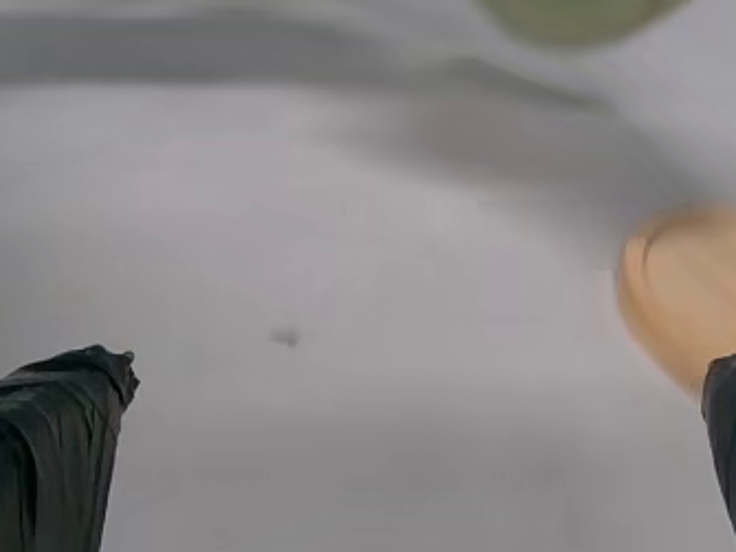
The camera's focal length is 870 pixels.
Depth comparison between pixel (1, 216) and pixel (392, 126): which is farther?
pixel (392, 126)
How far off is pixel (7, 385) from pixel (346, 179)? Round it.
0.29 m
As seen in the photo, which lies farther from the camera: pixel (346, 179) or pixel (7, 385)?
pixel (346, 179)
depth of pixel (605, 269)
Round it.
0.36 m
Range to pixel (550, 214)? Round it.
0.38 m
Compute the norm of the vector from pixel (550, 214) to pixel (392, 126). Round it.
0.08 m
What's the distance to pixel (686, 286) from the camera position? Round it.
0.35 m
